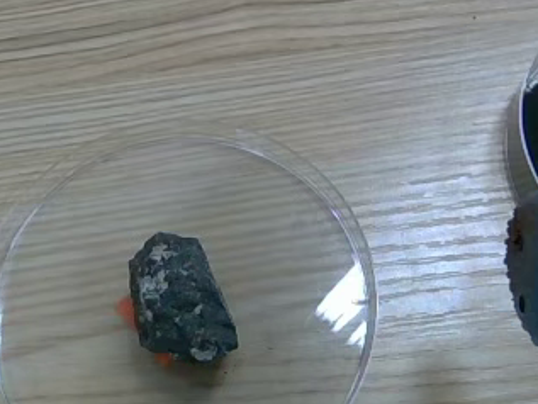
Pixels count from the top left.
Where would you grab the mineral, its left or right side, to pull it in toward the middle of the image?
right
When the mineral is dragged toward the photo's centre, which side of it trails, left or right?
left
